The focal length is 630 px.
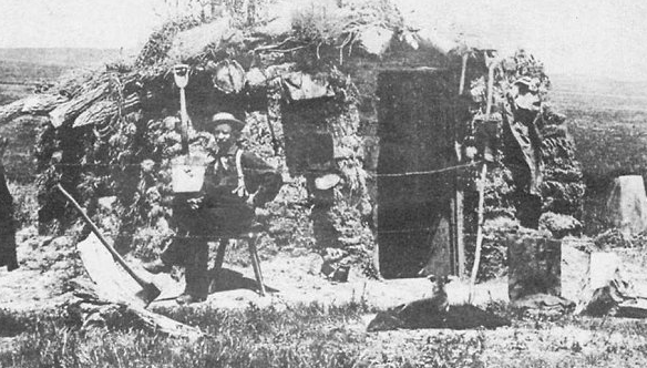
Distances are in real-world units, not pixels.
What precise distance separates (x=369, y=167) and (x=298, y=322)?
7.15ft

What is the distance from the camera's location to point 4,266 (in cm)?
769

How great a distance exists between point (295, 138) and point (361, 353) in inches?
110

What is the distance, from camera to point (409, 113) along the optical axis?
7803 mm

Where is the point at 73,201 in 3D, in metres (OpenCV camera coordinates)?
(-2.77, 0.19, 6.98)

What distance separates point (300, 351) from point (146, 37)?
4.70m

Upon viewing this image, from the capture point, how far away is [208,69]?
297 inches

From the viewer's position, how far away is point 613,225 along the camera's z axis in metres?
8.42

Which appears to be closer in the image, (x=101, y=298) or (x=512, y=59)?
(x=101, y=298)

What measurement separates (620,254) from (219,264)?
16.7ft

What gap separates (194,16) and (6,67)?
2798 mm

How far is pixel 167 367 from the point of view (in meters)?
5.58

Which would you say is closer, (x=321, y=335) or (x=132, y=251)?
(x=321, y=335)

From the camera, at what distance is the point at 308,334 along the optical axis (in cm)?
625

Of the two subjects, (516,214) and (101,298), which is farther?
(516,214)

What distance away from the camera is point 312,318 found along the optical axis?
21.7 feet

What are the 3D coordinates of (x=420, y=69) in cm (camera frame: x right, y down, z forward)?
(119, -141, 772)

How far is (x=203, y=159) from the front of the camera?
7451 millimetres

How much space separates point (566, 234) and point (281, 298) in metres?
3.74

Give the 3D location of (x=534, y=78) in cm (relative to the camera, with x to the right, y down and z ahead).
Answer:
(272, -136, 809)

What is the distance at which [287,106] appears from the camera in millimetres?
7580
